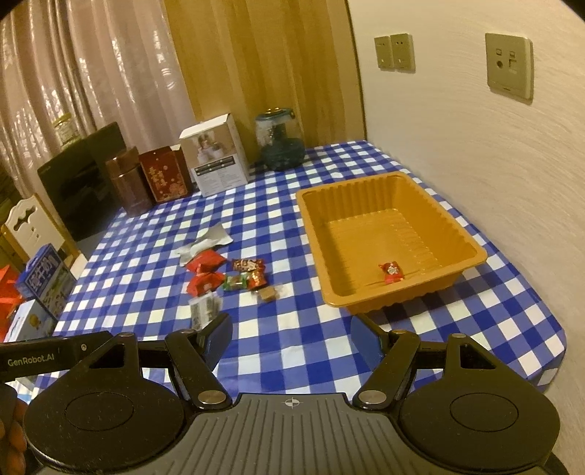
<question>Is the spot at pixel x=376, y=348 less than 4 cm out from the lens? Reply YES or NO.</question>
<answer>NO</answer>
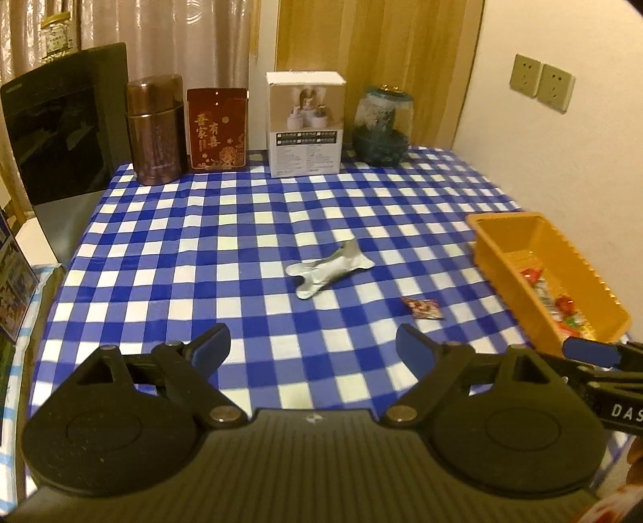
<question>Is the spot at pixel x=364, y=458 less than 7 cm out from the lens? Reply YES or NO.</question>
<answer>YES</answer>
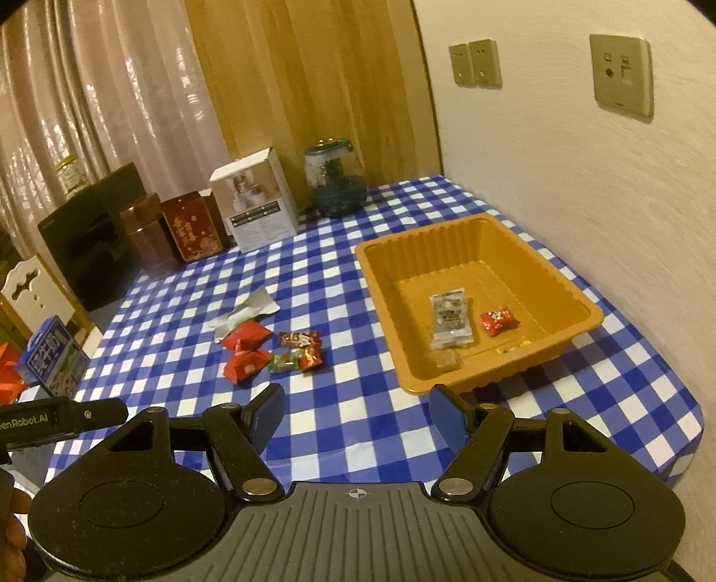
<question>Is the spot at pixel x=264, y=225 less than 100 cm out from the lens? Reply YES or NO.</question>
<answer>YES</answer>
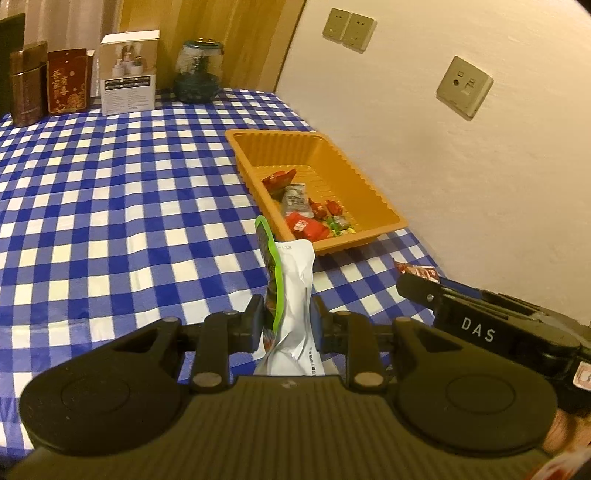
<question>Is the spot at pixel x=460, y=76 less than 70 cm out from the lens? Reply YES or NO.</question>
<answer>YES</answer>
